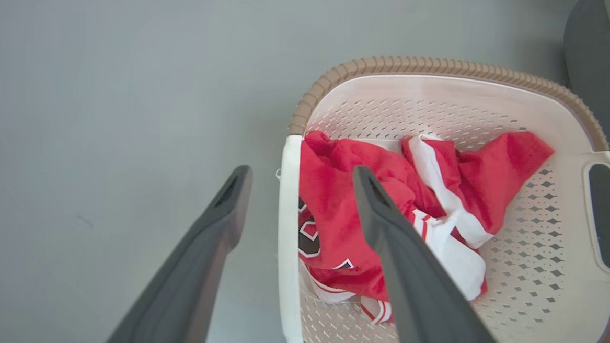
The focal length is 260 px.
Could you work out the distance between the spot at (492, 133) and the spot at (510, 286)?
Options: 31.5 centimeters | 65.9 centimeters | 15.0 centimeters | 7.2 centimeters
15.0 centimeters
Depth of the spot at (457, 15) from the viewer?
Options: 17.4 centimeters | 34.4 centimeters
34.4 centimeters
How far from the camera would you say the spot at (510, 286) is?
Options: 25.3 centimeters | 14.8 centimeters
25.3 centimeters
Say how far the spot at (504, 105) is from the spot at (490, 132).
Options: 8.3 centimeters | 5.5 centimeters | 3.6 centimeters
3.6 centimeters
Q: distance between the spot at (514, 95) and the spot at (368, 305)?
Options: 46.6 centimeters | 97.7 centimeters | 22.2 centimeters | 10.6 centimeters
22.2 centimeters
